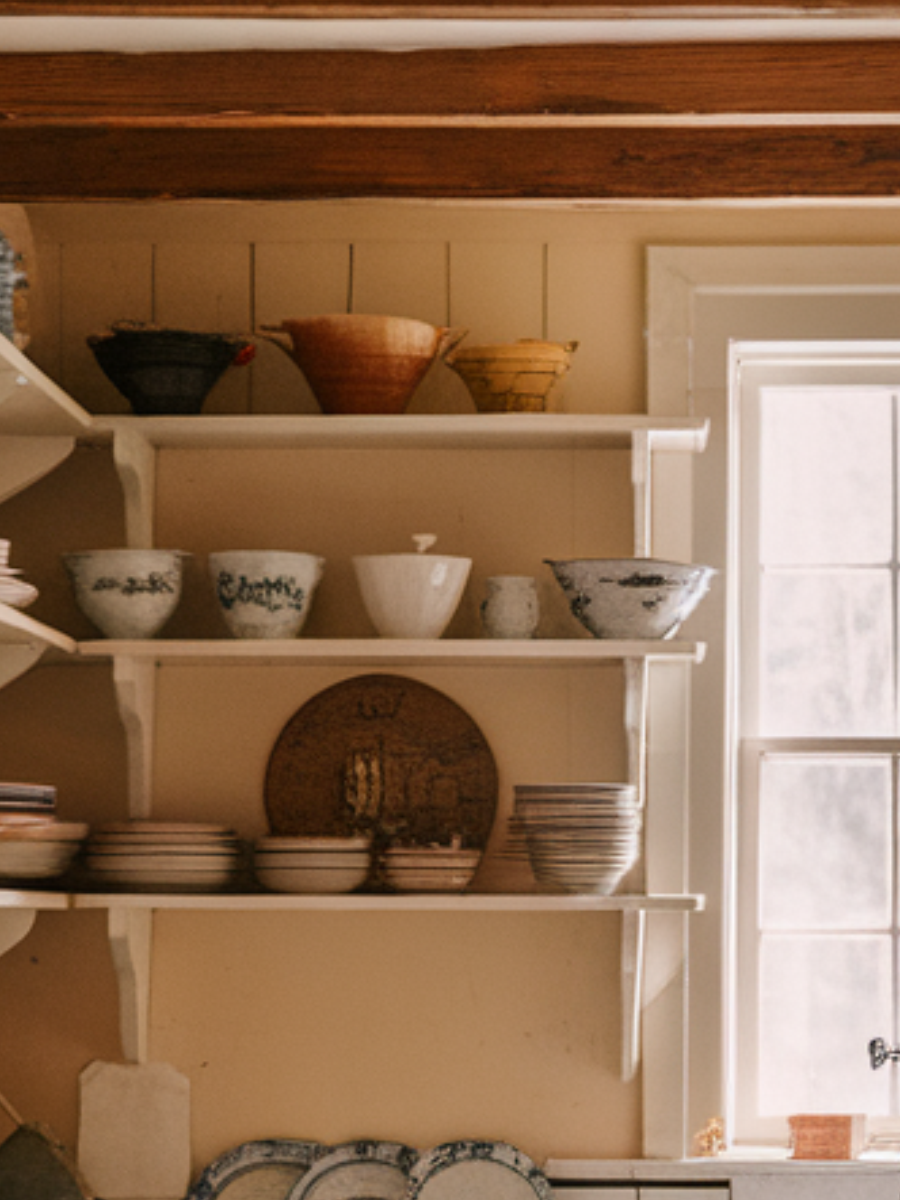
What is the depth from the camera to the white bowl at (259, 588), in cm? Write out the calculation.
Edge pixels: (207, 566), (324, 566)
True size across the view ≈ 18.7 cm
Size in pixels = 324 - 207 = 117 px
Focal length ≈ 2610 px
Distance = focal length · true size / size in pixels = 2610 · 18.7 / 117 = 417.2 cm
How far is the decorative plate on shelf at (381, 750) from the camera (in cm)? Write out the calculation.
Edge pixels: (265, 770), (497, 769)
True size across the view ≈ 39.5 cm
Size in pixels = √((497 - 265)² + (770 - 769)²) = 232 px
Distance = focal length · true size / size in pixels = 2610 · 39.5 / 232 = 444.4 cm
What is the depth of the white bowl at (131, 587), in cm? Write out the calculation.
Edge pixels: (64, 567), (185, 567)
True size across the view ≈ 19.3 cm
Size in pixels = 185 - 64 = 121 px
Distance = focal length · true size / size in pixels = 2610 · 19.3 / 121 = 416.3 cm
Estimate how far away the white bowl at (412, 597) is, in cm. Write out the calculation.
Edge pixels: (353, 569), (471, 569)
True size across the view ≈ 18.8 cm
Size in pixels = 471 - 353 = 118 px
Distance = focal length · true size / size in pixels = 2610 · 18.8 / 118 = 415.8 cm
